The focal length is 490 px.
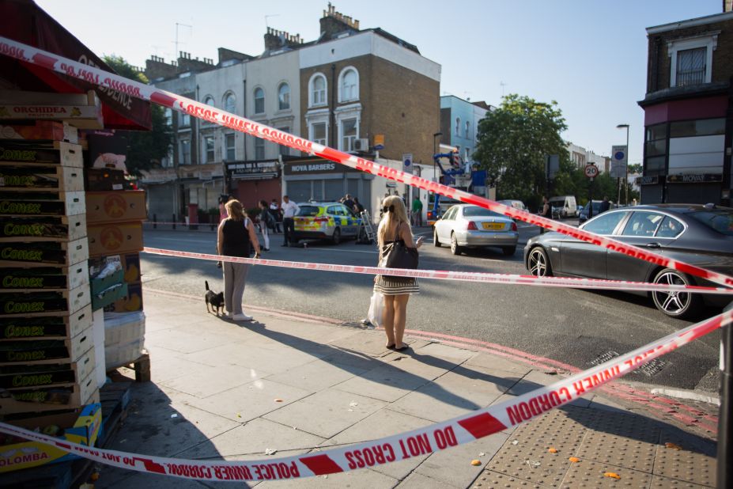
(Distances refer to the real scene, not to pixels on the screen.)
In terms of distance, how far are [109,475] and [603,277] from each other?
7223 mm

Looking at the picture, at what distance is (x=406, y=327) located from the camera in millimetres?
6809

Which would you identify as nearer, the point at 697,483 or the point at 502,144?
the point at 697,483

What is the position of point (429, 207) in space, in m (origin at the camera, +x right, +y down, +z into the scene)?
(4.60, -2.68, 35.38)

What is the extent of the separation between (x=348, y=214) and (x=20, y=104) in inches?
615

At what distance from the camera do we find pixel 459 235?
1377 centimetres

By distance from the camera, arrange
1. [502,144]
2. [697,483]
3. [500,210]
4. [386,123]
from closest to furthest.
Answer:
1. [500,210]
2. [697,483]
3. [386,123]
4. [502,144]

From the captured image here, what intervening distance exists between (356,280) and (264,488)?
745 cm

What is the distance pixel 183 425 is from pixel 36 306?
139cm

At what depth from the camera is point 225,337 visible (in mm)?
6102

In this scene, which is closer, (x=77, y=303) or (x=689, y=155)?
(x=77, y=303)

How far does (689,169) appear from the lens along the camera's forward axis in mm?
24484

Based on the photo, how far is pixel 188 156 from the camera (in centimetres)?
3881

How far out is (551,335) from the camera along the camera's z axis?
6191mm

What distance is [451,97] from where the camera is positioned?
4319cm

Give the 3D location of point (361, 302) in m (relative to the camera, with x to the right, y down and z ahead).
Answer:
(-0.08, 0.99, 8.31)

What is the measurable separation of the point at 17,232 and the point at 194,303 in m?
5.70

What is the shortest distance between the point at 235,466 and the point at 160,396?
2.38 metres

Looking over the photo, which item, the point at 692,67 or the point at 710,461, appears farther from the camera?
the point at 692,67

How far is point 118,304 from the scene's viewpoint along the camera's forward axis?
171 inches

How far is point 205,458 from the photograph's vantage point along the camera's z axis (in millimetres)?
3139

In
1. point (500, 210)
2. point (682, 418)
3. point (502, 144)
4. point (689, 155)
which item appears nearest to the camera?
point (500, 210)

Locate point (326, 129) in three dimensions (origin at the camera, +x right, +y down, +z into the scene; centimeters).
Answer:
(-258, -737, 3114)
